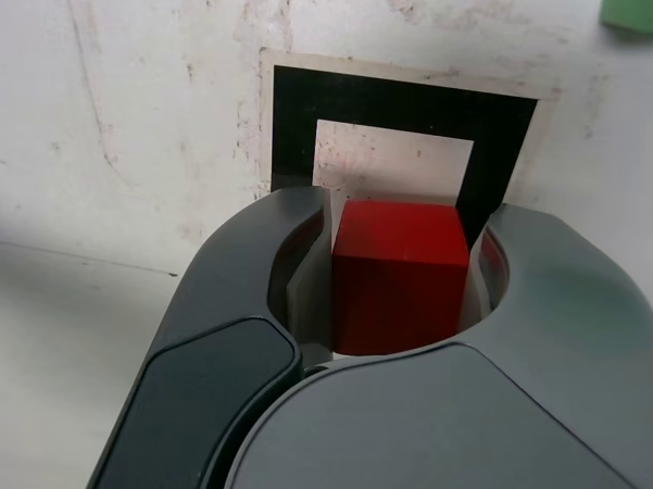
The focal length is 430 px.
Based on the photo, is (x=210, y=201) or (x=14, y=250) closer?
(x=210, y=201)

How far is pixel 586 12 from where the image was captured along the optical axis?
0.439ft

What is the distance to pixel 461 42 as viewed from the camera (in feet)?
0.470

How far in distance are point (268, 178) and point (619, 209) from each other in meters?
0.141

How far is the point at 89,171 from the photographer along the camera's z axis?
0.195 m

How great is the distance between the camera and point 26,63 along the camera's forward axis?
17.1cm

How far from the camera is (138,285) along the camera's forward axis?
23.0 cm

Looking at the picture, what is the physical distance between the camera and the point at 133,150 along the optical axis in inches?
7.29

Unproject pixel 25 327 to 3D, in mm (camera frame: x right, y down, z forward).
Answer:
(-194, 54, 266)

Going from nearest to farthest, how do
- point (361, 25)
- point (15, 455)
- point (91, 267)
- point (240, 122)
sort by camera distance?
point (361, 25) → point (240, 122) → point (91, 267) → point (15, 455)

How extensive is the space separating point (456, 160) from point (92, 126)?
15.5 cm

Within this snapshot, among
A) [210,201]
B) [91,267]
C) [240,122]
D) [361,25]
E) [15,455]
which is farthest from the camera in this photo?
[15,455]

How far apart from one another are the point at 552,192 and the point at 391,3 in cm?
9.4

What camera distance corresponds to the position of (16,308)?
10.12 inches

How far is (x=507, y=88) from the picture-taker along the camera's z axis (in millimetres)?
149

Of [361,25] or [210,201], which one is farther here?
[210,201]

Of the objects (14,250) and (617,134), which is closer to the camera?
(617,134)

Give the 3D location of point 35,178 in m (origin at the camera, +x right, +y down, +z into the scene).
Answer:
(-0.142, -0.032, 0.202)

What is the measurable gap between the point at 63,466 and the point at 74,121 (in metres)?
0.330

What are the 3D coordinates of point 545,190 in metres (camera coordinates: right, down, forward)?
(0.086, -0.021, 0.167)

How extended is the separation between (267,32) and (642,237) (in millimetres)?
166

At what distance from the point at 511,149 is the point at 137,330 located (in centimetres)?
22.2

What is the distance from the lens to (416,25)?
14.3 centimetres
